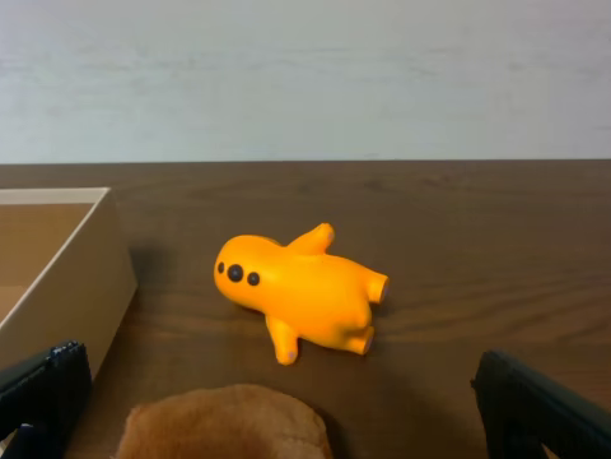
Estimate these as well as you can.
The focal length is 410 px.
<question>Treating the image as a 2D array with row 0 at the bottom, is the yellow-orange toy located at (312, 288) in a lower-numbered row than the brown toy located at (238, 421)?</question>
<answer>No</answer>
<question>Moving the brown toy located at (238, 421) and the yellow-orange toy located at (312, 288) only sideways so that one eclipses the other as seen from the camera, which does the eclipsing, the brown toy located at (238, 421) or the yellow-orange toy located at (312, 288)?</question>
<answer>The brown toy</answer>
